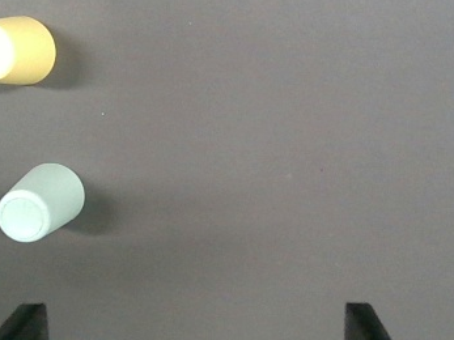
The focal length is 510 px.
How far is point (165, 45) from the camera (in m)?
0.558
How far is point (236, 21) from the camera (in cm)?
55.0
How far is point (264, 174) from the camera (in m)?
0.583
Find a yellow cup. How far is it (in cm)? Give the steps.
Location: (11, 50)
Opposite edges: (7, 17), (7, 83)
Size in the image = 83 - 17 = 66 px
Real size ~ 6.7 cm
Depth = focal length * real size / size in the image = 510 * 6.7 / 66 = 51.8 cm
